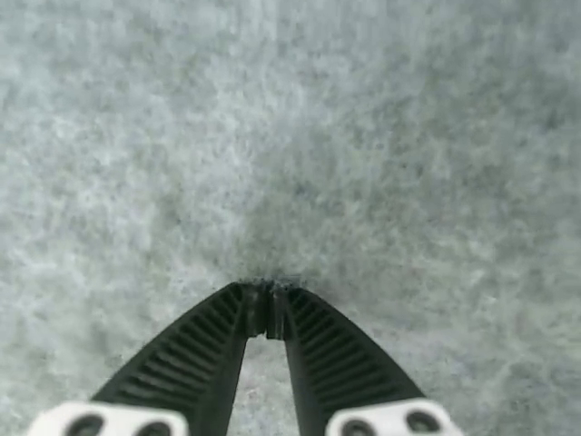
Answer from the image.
How far into the scene is the surface at x=113, y=241, counting from the camera?
1. 3.4 cm
2. 11.9 cm
3. 1.8 cm
4. 6.3 cm
-> 2
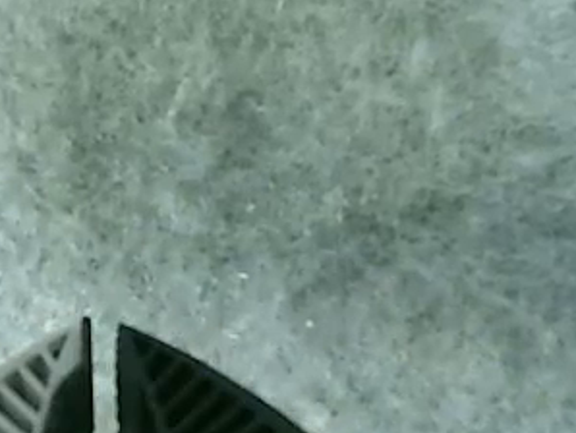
How far into the scene is the surface at x=418, y=287, counting from the camera?
1. 47.6 cm
2. 12.7 cm
3. 24.5 cm
-> 2
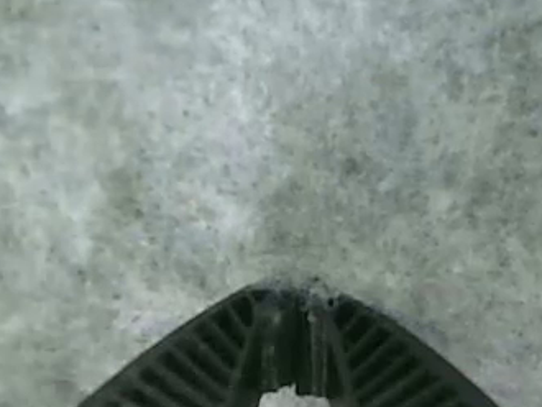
How far into the scene is the surface at x=104, y=76, counting from the camera?
1. 2.5 cm
2. 11.5 cm
3. 24.9 cm
4. 5.3 cm
-> 2
